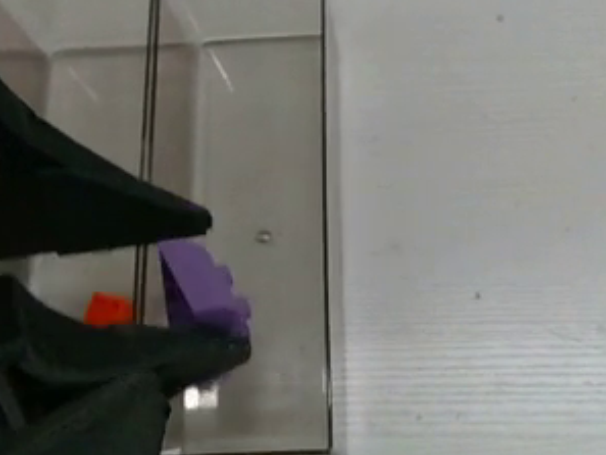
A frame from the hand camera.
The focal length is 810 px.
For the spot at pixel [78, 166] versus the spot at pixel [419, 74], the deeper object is the spot at pixel [419, 74].
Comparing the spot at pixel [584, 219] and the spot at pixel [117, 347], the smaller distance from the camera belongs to the spot at pixel [117, 347].
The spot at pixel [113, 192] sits 285 mm from the camera.
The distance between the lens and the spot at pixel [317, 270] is 396 mm.
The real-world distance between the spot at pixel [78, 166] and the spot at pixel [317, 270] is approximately 151 mm.
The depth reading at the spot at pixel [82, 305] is 407 mm.
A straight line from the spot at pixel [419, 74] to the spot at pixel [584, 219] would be 115 mm long.
